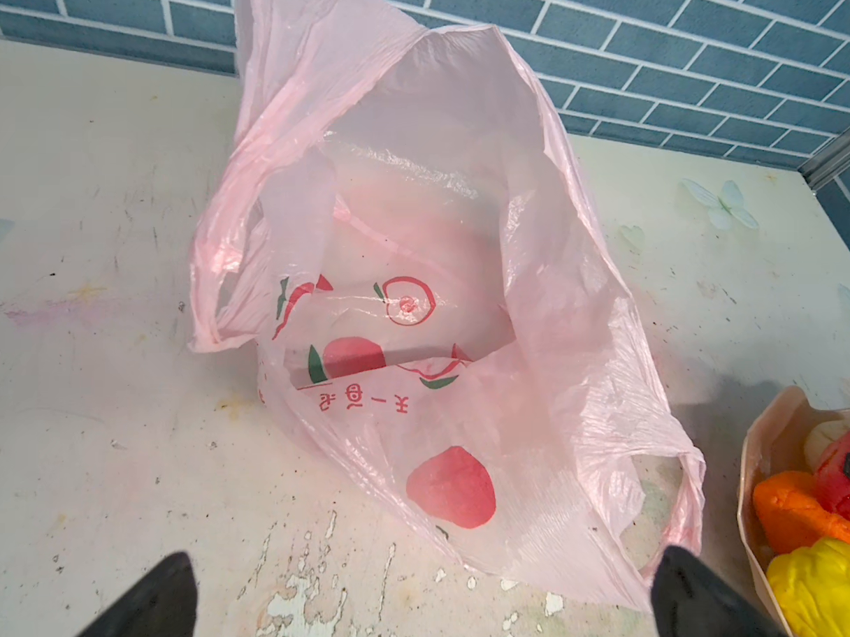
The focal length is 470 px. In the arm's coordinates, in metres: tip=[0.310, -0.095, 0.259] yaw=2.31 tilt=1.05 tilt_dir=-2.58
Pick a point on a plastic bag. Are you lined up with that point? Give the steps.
Plastic bag: pixel (400, 251)
Where the gripper would land if lowered vertically: (297, 603)
Gap right in the image ≈ 0.059 m
Gap up in the image ≈ 0.268 m
Image right, in the arm's axes = (cos(yaw), sin(yaw)) = (cos(2.31), sin(2.31)) = (-0.674, 0.739)
Image up, in the arm's axes = (-sin(yaw), cos(yaw)) = (-0.739, -0.674)
Move = gap right * image right + gap up * image up = 0.059 * (-0.674, 0.739) + 0.268 * (-0.739, -0.674) = (-0.238, -0.137) m
New position = tip + move = (0.310, -0.095) + (-0.238, -0.137) = (0.072, -0.232) m
Length of the move = sqrt((-0.238)^2 + (-0.137)^2) = 0.275 m
Lined up (within 0.02 m)? 0.275 >= 0.02, so no
